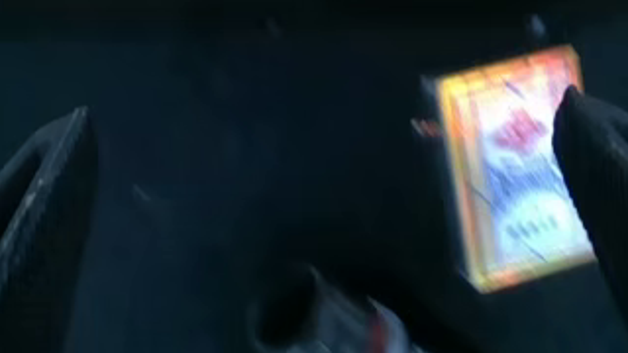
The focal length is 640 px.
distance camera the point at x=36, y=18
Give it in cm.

24.4 cm.

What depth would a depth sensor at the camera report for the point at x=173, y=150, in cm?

26.8 cm.

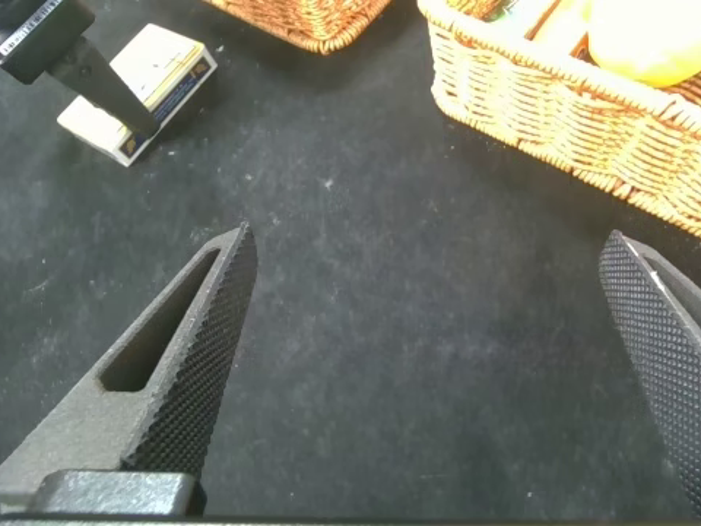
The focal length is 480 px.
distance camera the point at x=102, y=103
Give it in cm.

28.1 cm.

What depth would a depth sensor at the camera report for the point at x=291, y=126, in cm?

30.0 cm.

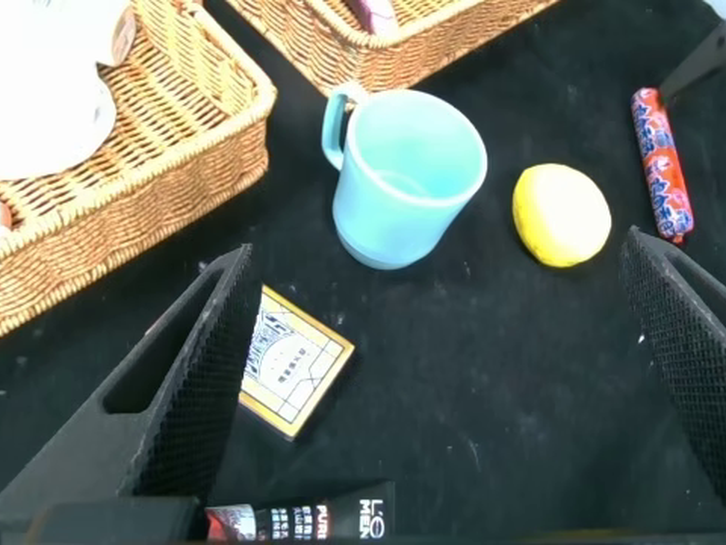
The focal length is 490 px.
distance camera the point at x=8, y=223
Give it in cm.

27.4 cm.

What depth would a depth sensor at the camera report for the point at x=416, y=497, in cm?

27.1 cm.

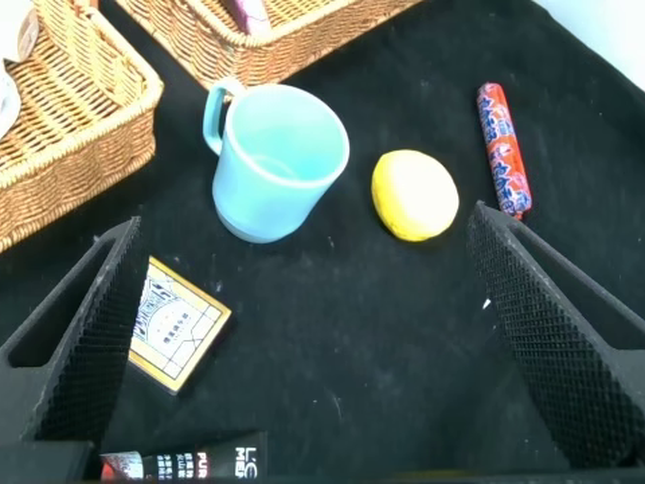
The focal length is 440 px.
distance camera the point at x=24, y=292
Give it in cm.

25.4 cm.

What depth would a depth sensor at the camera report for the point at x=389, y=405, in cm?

30.9 cm.

